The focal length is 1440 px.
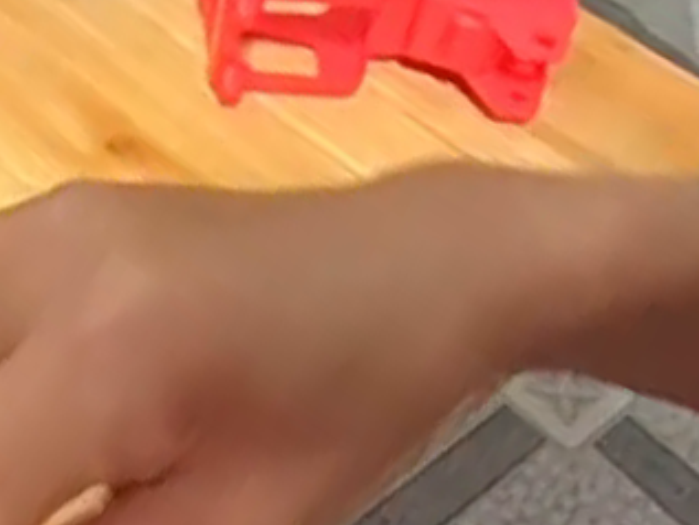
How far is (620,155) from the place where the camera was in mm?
562

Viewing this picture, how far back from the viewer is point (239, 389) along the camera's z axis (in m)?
0.205

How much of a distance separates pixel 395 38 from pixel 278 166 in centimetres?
7.0

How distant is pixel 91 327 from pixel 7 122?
342mm

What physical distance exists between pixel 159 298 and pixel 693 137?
406 mm

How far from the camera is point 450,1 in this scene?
0.519 metres

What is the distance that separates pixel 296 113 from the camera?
0.543 m

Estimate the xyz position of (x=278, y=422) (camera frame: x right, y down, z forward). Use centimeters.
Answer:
(-1.0, 2.3, 21.4)

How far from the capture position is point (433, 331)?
0.235 m

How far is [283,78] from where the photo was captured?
54.7 centimetres

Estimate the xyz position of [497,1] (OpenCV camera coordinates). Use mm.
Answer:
(51, -92, 514)

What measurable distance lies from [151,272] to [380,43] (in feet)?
1.218

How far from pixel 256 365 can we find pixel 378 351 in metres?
0.026

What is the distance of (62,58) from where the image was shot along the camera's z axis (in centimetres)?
54.5

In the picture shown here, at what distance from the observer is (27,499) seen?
0.632ft

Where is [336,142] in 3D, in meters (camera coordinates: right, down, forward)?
(-0.005, -0.044, 0.533)

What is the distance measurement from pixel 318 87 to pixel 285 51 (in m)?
0.021

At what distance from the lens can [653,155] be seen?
0.567m
